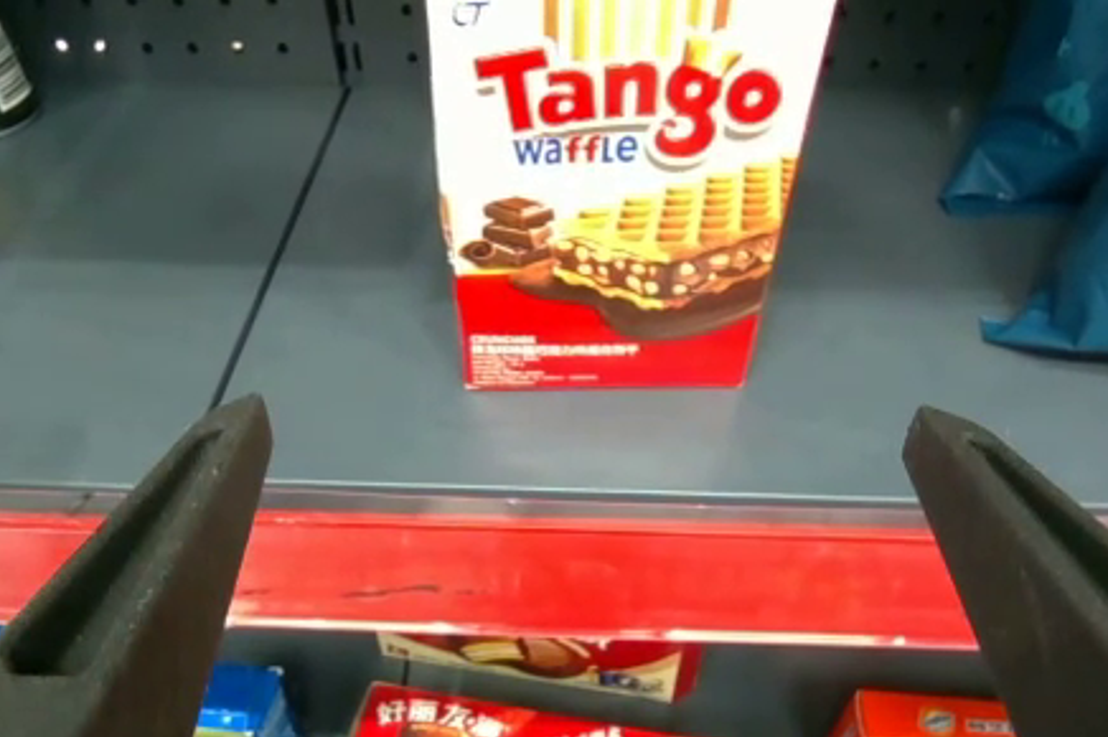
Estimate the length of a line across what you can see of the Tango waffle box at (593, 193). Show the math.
Actual size ≈ 9.8 cm
Endpoints: (440, 193), (789, 193)
Apparent size = 789 - 440 = 349 px
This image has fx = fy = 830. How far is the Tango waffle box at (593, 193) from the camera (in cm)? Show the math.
Distance from the camera = focal length · actual size / apparent size = 830 · 9.8 / 349 = 23.3 cm
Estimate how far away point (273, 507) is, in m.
0.253
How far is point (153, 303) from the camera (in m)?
0.319
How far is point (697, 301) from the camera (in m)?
0.259
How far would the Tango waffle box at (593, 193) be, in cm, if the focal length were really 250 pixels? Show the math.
Distance from the camera = focal length · actual size / apparent size = 250 · 9.8 / 349 = 7.0 cm
